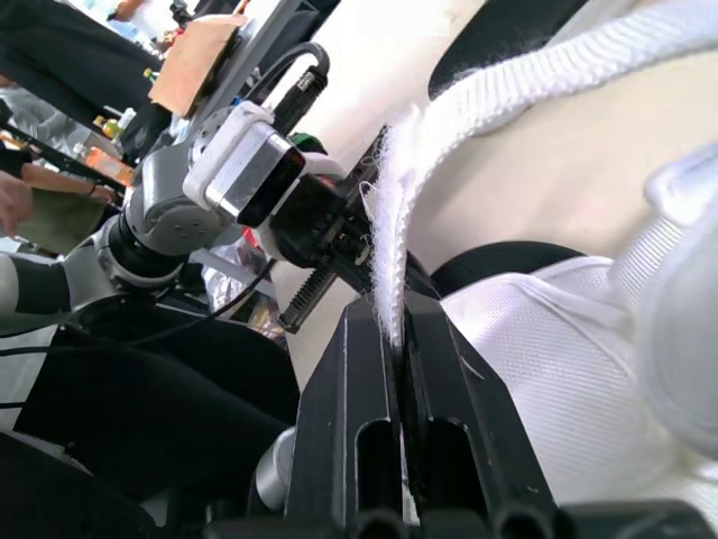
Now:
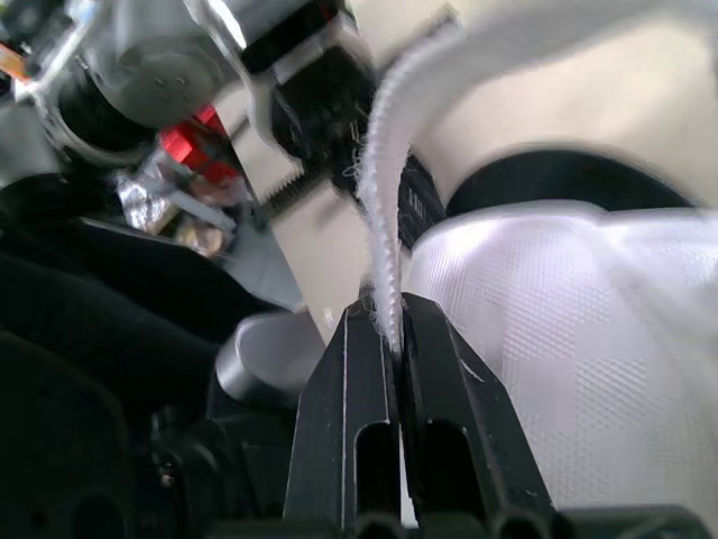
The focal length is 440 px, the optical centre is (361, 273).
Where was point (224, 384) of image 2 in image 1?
[261, 492]
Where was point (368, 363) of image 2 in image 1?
on the gripper
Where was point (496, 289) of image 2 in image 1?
hidden
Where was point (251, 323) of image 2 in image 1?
[290, 432]
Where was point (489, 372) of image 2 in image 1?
on the gripper
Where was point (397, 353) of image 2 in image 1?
on the gripper
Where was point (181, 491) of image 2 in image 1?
out of view
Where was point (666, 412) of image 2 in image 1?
out of view
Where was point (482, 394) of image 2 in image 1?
on the gripper
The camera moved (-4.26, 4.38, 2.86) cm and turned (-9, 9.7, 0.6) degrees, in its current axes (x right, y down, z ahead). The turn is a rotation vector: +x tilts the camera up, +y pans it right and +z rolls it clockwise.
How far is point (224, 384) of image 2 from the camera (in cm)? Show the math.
Same point in image 1: (261, 492)
Lens distortion: small
With the camera's turn undone = (261, 492) rotated by (9, -9.7, -0.6) degrees = (190, 422)
Shift in y = 422 - 384 = 38 px
Pixels from centre = 422 - 273 = 149 px
Depth = (focal length · move down - pixels from centre · move ahead) / shift = (440 · 4.38 - 149 · 2.86) / 38 = (1927.2 - 426.14) / 38 = 1501.06 / 38 = 39.5 cm
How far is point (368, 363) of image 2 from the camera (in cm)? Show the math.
Same point in image 1: it moves with the camera, so can't triangulate
Estimated depth ≈ 6.9 cm
